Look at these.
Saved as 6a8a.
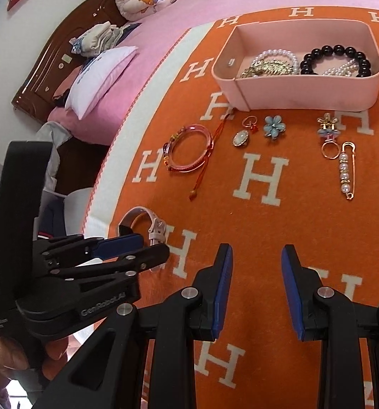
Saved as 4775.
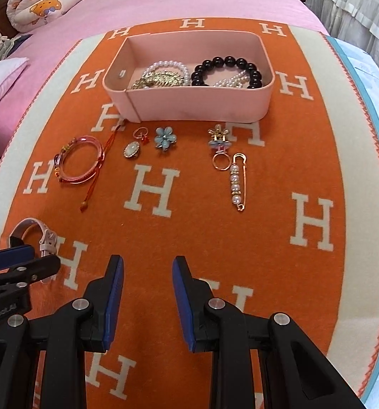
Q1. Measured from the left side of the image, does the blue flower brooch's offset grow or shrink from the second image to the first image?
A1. Grow

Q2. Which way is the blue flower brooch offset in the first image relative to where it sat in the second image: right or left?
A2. Right

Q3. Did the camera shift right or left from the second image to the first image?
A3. Left

